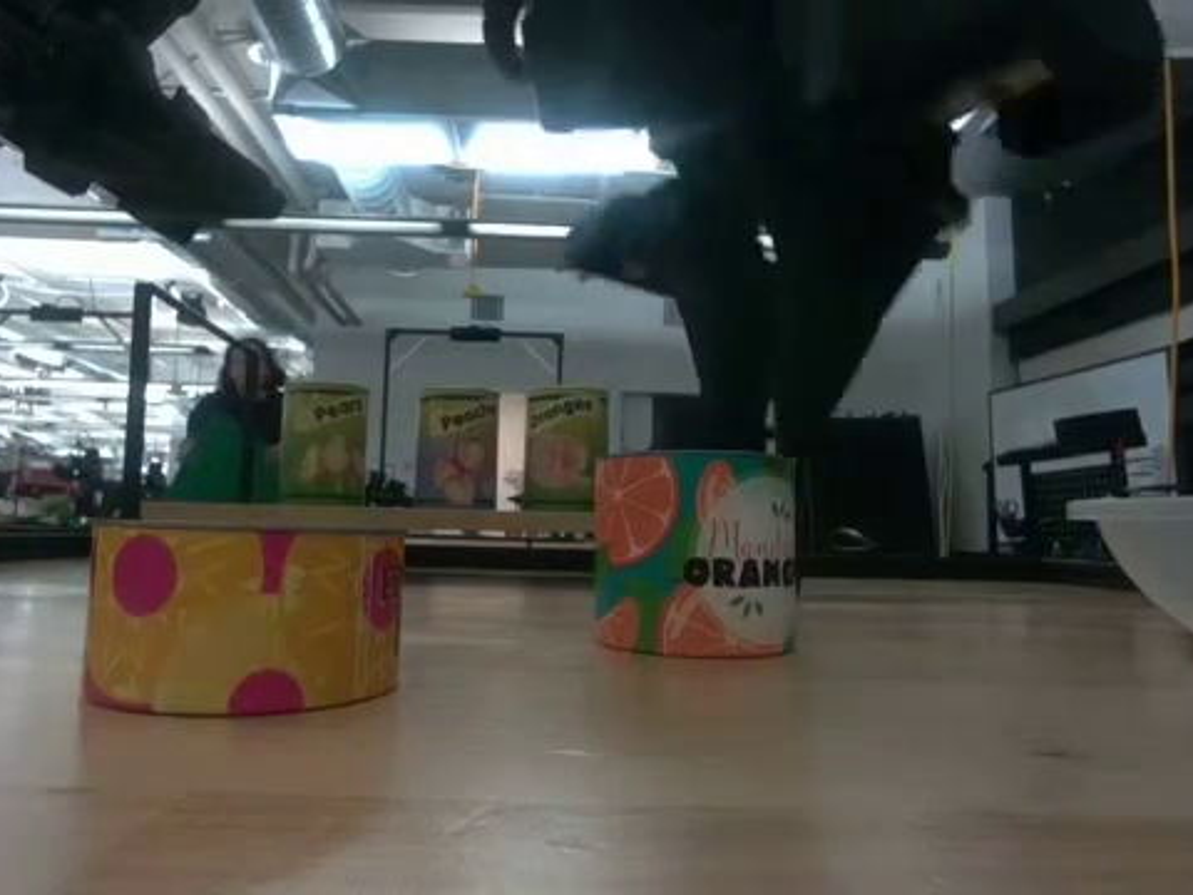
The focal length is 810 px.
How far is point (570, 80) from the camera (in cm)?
21.6
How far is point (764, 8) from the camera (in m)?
0.216
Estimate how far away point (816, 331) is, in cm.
22.0
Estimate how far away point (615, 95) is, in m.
0.229
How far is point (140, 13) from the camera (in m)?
0.348
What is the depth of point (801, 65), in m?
0.219
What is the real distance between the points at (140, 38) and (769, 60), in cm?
28.8
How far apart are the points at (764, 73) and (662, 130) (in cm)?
4.5
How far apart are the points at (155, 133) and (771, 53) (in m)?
0.232
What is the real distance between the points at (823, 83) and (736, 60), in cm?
2.6
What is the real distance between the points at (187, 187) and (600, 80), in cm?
18.2
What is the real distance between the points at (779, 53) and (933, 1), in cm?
5.2
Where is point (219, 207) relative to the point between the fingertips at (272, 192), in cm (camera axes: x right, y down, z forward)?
-2.5, 0.3, 0.9
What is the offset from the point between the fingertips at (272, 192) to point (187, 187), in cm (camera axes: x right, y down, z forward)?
-2.8, 0.2, -1.3
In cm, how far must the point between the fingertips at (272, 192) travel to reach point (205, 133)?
3.2
